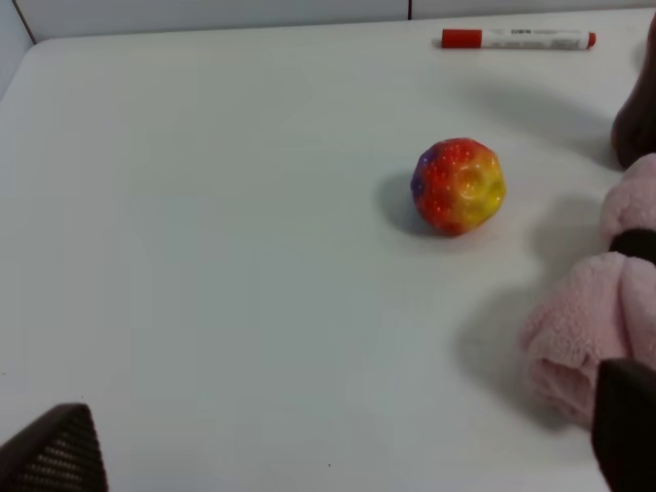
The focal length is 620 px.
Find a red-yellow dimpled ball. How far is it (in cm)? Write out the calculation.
Position in the image: (458, 187)
Edge pixels: (443, 141), (472, 230)
Apparent span = √((472 − 443)² + (230 − 141)²) = 94 px
Physical span ≈ 6.7 cm
Distance = focal length × physical span / apparent span = 620 × 6.7 / 94 = 44.2 cm
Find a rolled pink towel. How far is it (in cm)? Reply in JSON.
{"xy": [589, 332], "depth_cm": 34.5}
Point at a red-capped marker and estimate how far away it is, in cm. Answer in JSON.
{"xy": [518, 39], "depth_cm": 61.3}
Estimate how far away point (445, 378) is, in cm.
38.9
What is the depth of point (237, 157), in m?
0.538
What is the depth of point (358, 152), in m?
0.534
